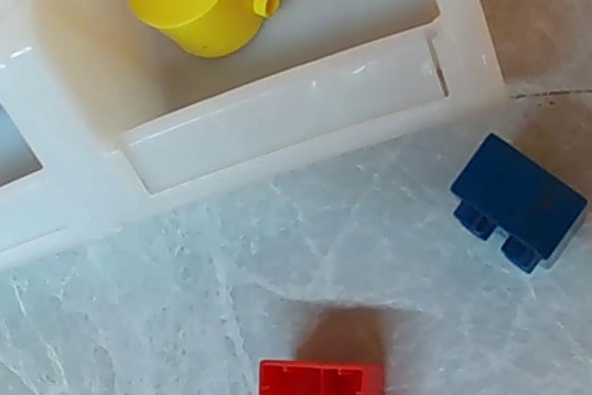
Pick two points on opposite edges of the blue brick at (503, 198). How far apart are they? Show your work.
Physical size: about 3.3 cm
Edge pixels: (463, 169), (565, 243)
Size in pixels = sqrt((565 - 463)^2 + (243 - 169)^2) = 126 px
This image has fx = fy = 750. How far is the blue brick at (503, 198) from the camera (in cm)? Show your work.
Depth = focal length * physical size / size in pixels = 750 * 3.3 / 126 = 19.6 cm
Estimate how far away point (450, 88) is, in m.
0.192
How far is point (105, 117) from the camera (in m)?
0.212
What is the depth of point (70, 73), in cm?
19.8
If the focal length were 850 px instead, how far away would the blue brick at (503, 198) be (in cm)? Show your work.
Depth = focal length * physical size / size in pixels = 850 * 3.3 / 126 = 22.3 cm
